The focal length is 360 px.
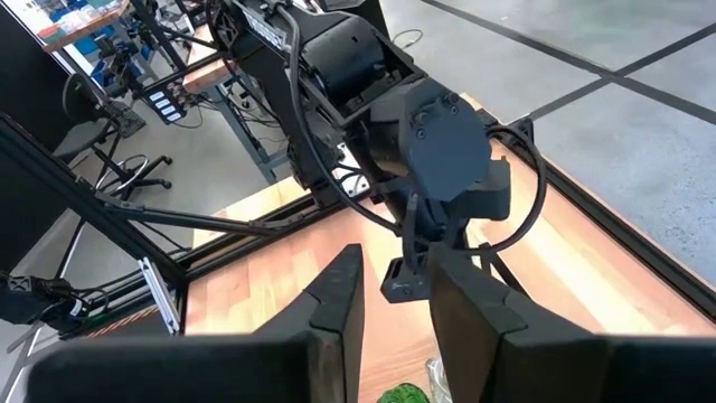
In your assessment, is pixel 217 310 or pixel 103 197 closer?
pixel 103 197

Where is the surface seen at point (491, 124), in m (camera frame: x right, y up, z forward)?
(0.280, 0.155, 0.746)

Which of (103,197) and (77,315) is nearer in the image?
(103,197)

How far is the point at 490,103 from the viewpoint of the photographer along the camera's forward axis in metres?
2.228

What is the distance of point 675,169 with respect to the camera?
1478 mm

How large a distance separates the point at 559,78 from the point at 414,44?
55.60 inches

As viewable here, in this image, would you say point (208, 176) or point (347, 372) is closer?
point (347, 372)

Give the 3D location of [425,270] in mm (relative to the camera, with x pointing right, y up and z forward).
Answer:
(55, -56, 287)

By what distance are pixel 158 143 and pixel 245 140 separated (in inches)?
72.29

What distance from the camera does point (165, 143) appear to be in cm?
326.7

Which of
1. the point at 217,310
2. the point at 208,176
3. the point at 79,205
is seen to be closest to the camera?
the point at 79,205

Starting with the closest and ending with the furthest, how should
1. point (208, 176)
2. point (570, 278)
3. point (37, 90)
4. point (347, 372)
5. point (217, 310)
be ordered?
point (347, 372) → point (570, 278) → point (217, 310) → point (208, 176) → point (37, 90)

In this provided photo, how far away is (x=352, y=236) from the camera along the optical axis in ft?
2.277

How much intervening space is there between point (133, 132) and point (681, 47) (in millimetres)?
4460

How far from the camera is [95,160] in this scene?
325.4 cm

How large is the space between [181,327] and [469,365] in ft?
2.406

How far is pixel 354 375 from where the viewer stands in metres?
0.076

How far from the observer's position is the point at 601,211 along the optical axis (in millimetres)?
547

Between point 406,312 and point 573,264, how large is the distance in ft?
0.817

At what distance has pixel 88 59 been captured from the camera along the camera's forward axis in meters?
3.406

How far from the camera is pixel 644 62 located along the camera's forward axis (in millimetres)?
2017

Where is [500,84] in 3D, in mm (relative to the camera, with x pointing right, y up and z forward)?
(932, 745, 2327)

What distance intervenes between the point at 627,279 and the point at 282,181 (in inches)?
27.02
